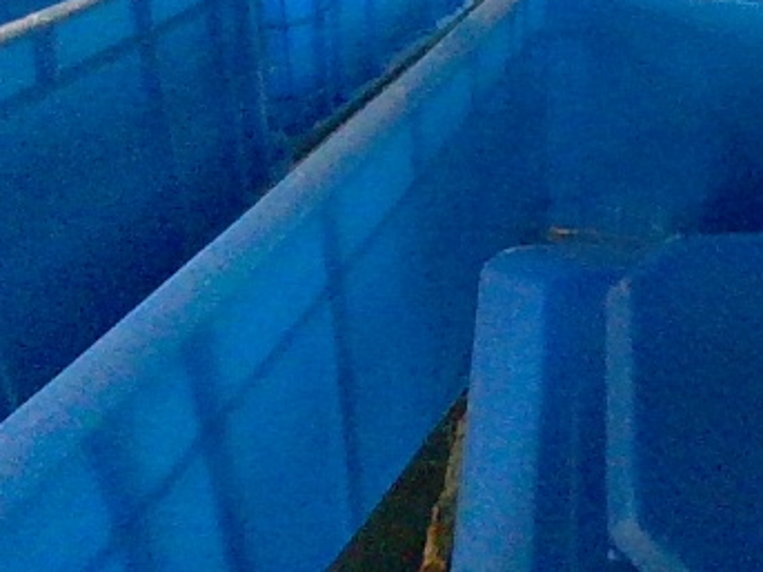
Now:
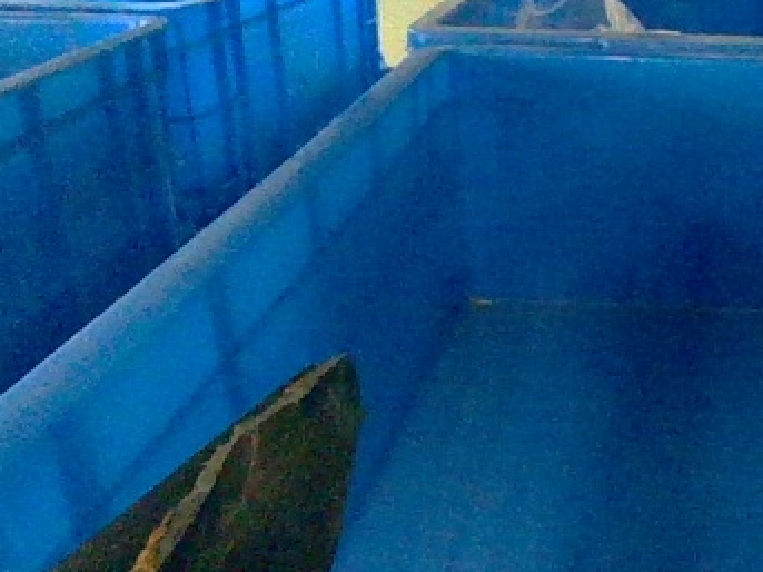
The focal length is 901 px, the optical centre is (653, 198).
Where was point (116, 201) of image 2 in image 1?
[214, 106]
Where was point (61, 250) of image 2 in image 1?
[163, 151]
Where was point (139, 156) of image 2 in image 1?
[236, 63]
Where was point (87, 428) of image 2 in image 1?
[212, 344]
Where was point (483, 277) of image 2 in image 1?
[562, 207]
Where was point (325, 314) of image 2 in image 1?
[420, 240]
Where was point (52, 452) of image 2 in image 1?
[182, 366]
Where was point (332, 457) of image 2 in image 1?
on the gripper
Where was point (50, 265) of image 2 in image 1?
[152, 165]
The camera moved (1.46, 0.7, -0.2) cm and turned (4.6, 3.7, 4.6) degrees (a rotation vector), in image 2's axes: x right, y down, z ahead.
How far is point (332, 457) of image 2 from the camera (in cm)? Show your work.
Same point in image 1: it moves with the camera, so can't triangulate
Estimated depth ≈ 9.4 cm
